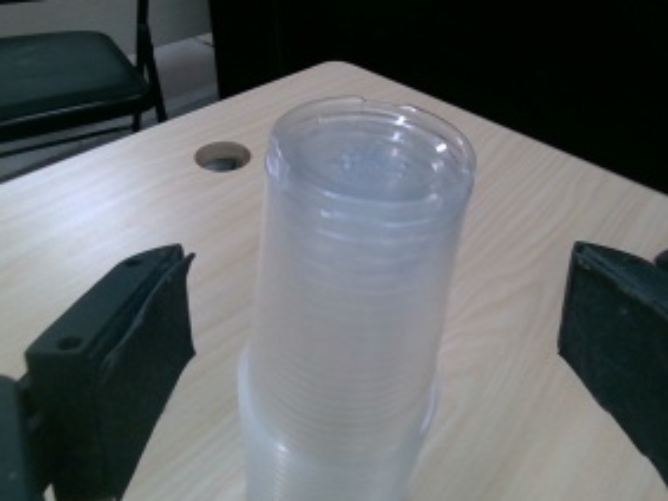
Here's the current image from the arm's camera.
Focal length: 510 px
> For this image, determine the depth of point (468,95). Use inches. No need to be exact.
42 inches
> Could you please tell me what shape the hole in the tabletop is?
The hole in the tabletop is round.
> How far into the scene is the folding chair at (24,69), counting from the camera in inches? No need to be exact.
41 inches
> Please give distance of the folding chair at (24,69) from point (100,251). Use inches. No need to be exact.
36 inches
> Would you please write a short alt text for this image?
A stack of clear plastic cups stands on a light wood-grain table between two dark gripper fingers.
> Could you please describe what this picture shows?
The picture shows a robot gripper's two dark fingers on either side of a stack of clear plastic cups on a light wooden-looking table, with a dark chair in the background.
